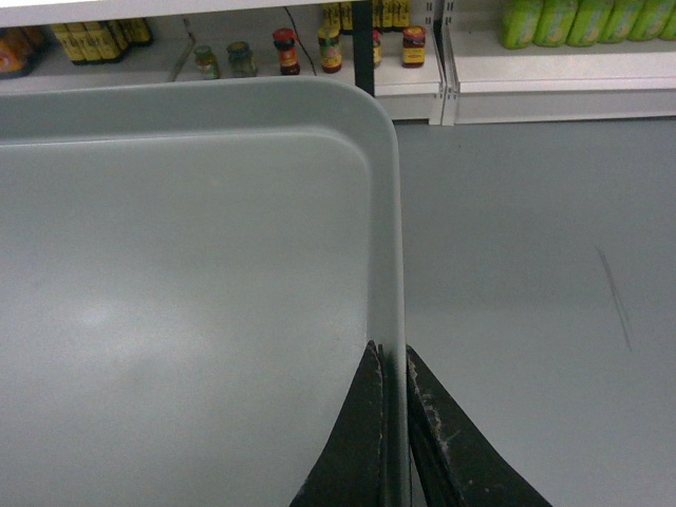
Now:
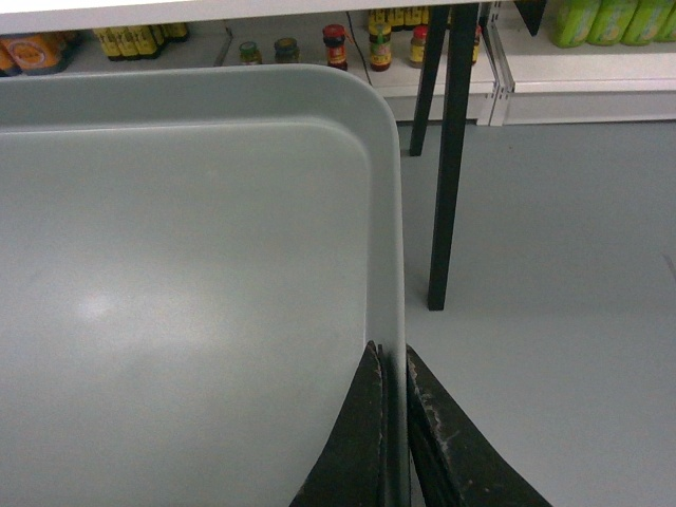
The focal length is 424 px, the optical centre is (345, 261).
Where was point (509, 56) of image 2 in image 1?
[457, 57]
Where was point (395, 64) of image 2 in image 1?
[346, 66]
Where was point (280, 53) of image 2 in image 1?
[233, 56]
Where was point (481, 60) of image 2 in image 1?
[428, 61]
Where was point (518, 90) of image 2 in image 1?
[463, 90]
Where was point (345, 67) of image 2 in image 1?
[298, 69]
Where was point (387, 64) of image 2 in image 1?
[337, 66]
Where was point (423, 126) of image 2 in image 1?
hidden
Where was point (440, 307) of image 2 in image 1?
hidden
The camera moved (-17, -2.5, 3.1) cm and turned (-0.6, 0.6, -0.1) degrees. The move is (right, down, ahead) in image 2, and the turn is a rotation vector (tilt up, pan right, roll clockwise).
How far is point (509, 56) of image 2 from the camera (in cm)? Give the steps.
Match in image 1: (457, 57)
Lens distortion: small
With the camera's turn undone = (457, 57) rotated by (0.6, -0.6, 0.1) degrees = (453, 52)
Disparity in x = 453 - 509 = -56 px
Pixels from centre = 453 - 345 = 108 px
Depth = (focal length · move right - pixels from centre · move ahead) / disparity = (424 · (-17) - 108 · 3.1) / (-56) = (-7208 - 334.8) / (-56) = -7542.8 / (-56) = 134.7 cm
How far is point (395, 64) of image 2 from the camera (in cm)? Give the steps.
Match in image 1: (346, 66)
Lens distortion: small
With the camera's turn undone = (346, 66) rotated by (0.6, -0.6, 0.1) degrees = (342, 61)
Disparity in x = 342 - 395 = -53 px
Pixels from centre = 342 - 345 = -3 px
Depth = (focal length · move right - pixels from centre · move ahead) / disparity = (424 · (-17) - (-3) · 3.1) / (-53) = (-7208 - (-9.3)) / (-53) = -7198.7 / (-53) = 135.8 cm
